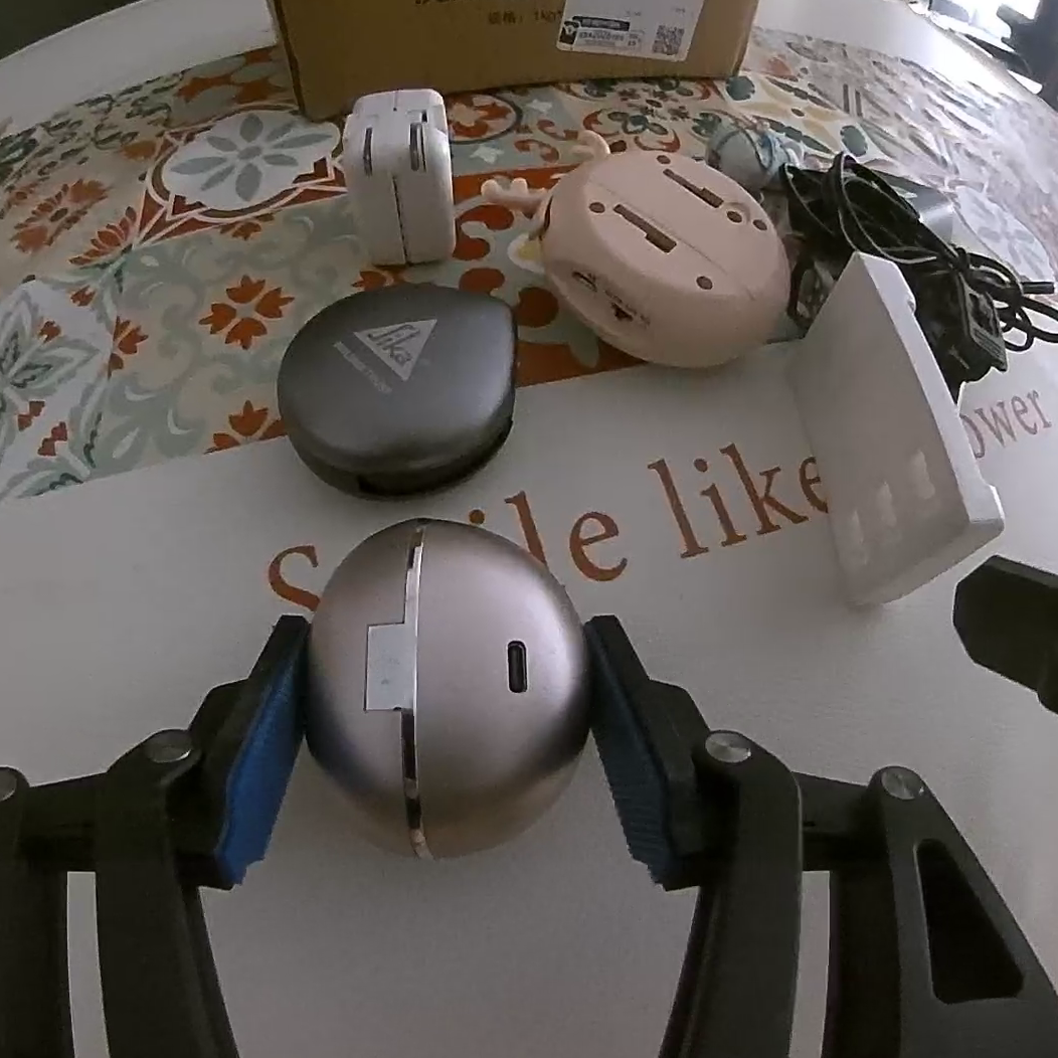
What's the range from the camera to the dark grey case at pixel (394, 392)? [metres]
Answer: 0.128 metres.
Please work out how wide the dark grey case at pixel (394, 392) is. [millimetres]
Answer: 52 millimetres.
